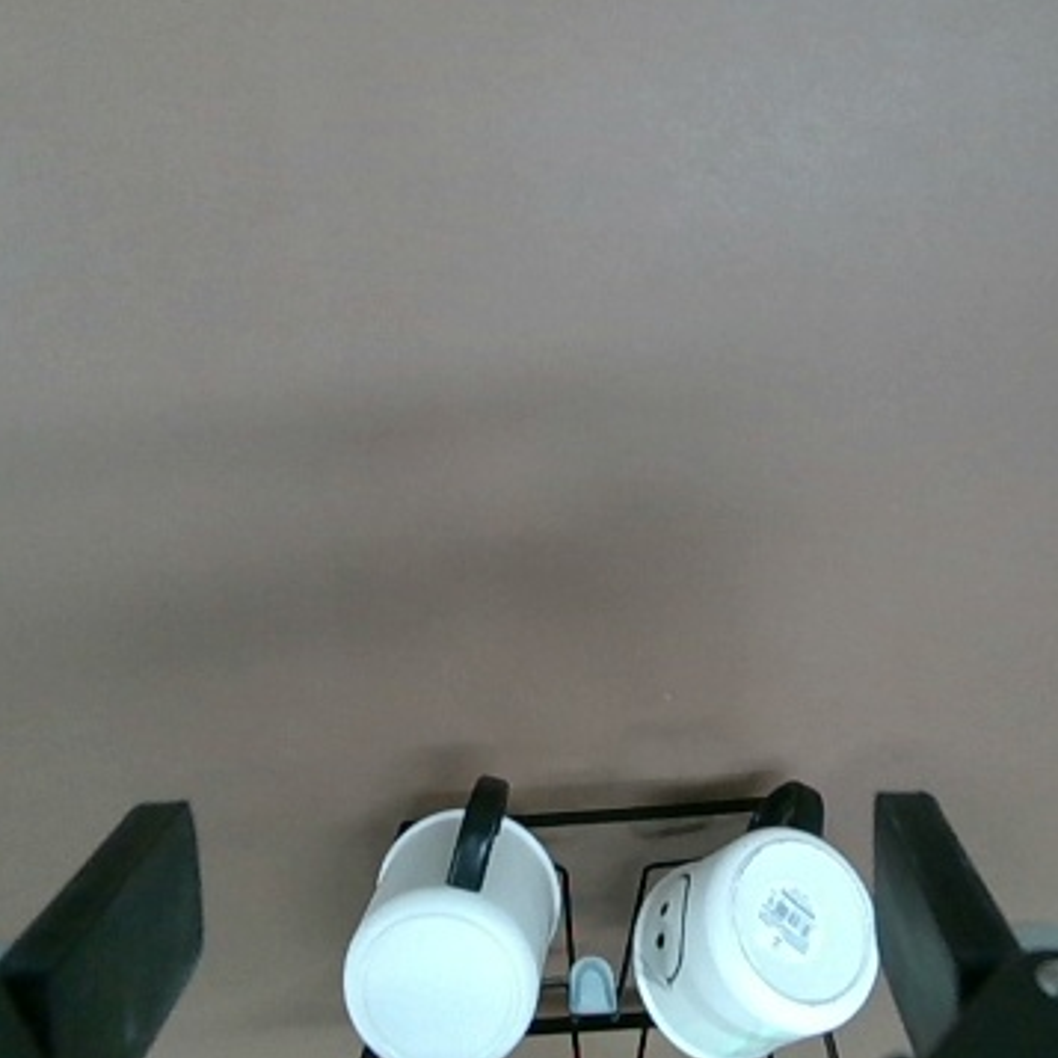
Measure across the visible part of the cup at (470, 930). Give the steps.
Actual size ~ 8.5 cm
Endpoints: (368, 905), (546, 950)
Apparent size = sqrt((546 - 368)**2 + (950 - 905)**2) = 184 px
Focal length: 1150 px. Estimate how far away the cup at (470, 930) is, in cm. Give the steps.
Distance from the camera = focal length * actual size / apparent size = 1150 * 8.5 / 184 = 53.1 cm
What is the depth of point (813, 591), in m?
0.627
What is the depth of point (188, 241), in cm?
60.4
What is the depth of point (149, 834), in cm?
13.6
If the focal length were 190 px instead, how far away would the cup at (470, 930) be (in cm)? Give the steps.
Distance from the camera = focal length * actual size / apparent size = 190 * 8.5 / 184 = 8.8 cm
